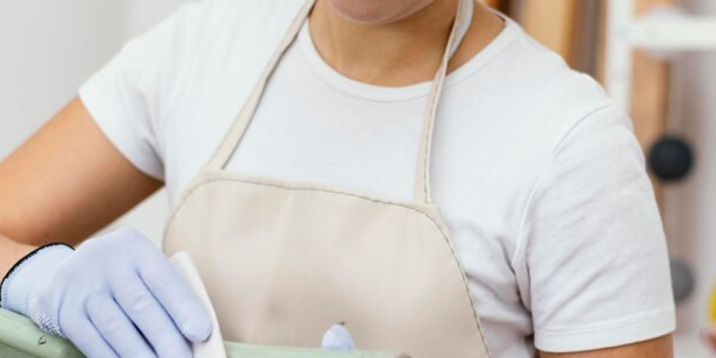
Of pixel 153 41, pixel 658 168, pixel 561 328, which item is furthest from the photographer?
pixel 658 168

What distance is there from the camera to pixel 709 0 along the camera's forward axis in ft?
5.84

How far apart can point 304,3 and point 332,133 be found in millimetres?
172

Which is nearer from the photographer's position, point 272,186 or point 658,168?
point 272,186

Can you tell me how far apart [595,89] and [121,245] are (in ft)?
1.43

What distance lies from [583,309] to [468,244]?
0.11m

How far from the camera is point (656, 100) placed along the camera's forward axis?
1.72 m

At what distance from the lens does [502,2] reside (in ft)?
5.80

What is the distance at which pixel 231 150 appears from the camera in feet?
3.79

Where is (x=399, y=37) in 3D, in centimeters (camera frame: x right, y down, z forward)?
(4, -13, 113)

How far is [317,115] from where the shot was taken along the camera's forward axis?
3.76 ft

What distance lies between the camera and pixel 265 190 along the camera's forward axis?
111 centimetres

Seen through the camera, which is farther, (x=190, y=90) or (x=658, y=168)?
(x=658, y=168)

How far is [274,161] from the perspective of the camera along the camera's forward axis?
1147 mm

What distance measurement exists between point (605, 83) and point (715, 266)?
1.12 ft

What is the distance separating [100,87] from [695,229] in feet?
3.24

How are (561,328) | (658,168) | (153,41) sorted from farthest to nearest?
(658,168) → (153,41) → (561,328)

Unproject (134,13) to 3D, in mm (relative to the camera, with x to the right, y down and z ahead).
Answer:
(-384, -283, 2097)

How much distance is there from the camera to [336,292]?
1073 millimetres

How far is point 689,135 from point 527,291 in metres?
0.82

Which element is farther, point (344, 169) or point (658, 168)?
point (658, 168)

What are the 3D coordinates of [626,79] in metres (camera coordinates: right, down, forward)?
(0.37, -0.14, 1.69)

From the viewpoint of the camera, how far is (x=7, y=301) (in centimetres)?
100
